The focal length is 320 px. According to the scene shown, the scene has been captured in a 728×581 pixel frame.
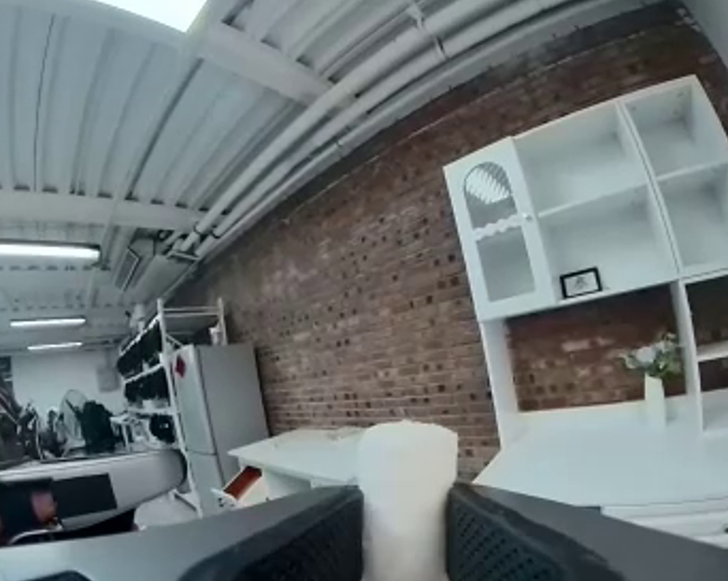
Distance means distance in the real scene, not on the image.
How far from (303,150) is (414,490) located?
214.9 cm

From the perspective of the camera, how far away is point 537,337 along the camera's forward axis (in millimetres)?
1275

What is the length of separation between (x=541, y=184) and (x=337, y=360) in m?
1.59

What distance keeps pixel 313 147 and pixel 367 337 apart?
122.4cm

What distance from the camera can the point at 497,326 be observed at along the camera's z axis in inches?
49.63

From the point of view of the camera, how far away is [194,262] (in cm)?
345.9

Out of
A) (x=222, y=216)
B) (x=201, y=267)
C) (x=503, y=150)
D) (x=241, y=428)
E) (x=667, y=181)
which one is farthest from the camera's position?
(x=201, y=267)

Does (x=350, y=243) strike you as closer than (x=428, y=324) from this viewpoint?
No

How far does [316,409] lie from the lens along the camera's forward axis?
2.25m

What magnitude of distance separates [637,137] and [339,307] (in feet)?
5.89

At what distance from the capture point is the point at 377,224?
6.288 ft

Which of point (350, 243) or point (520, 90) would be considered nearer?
point (520, 90)

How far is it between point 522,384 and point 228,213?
2.61m

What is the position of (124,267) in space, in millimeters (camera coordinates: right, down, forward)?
(-2789, -316, 3377)

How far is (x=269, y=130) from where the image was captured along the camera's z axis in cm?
227.1

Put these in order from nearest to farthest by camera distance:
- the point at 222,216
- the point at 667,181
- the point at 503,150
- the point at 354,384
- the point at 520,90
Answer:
the point at 667,181
the point at 503,150
the point at 520,90
the point at 354,384
the point at 222,216

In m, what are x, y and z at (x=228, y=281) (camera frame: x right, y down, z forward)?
(-1.358, -0.098, 3.167)

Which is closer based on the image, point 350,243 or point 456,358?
point 456,358

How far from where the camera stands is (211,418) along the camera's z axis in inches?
88.36

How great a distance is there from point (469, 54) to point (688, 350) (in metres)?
1.61

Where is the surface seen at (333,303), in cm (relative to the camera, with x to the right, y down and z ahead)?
(-20.8, 8.3, 214.5)

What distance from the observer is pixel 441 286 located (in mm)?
1616

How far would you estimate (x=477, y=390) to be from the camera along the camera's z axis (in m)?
1.46
